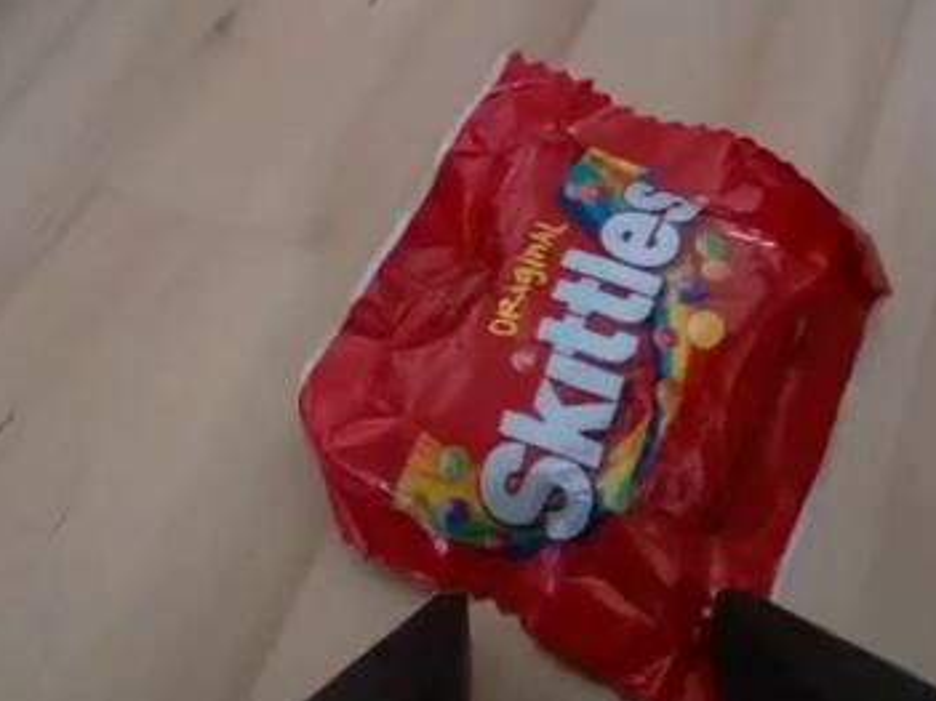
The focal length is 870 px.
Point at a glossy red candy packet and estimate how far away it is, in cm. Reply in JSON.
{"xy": [582, 369], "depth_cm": 10.9}
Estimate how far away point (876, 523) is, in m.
0.110
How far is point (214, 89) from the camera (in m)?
0.150
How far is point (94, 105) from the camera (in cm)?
15.1
